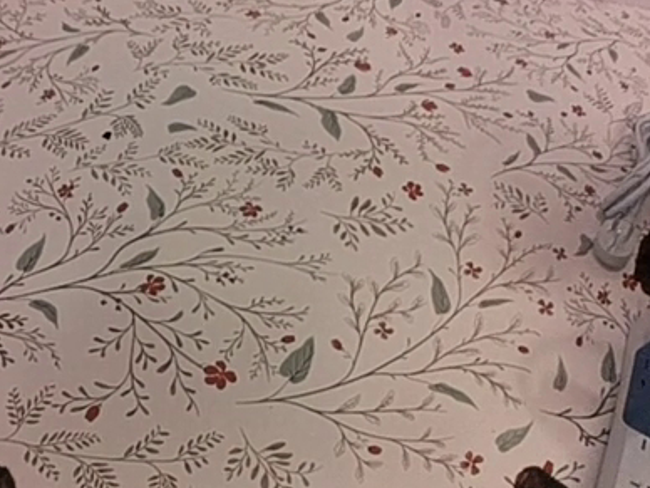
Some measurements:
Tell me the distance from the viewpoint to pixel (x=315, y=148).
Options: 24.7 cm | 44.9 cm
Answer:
44.9 cm
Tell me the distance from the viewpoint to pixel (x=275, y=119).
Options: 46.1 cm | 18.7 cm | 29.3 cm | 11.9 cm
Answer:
46.1 cm
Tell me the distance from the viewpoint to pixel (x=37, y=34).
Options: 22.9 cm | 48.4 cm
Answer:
48.4 cm
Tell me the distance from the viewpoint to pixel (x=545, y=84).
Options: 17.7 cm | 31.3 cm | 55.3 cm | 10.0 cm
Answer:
55.3 cm
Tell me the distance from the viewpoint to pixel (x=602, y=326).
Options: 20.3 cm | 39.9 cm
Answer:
39.9 cm
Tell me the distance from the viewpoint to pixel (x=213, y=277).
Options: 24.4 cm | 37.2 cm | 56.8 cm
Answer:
37.2 cm
